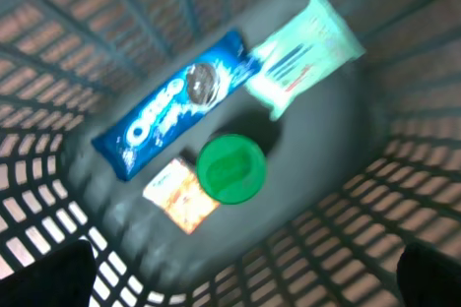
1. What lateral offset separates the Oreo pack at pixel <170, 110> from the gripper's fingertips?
left: 8.0 centimetres
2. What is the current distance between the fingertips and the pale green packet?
32.0 centimetres
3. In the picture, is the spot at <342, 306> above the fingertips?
no
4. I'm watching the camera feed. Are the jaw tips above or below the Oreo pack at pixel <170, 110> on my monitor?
below
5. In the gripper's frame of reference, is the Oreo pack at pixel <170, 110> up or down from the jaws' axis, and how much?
down: 4.7 centimetres
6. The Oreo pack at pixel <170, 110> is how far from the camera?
34.9 centimetres
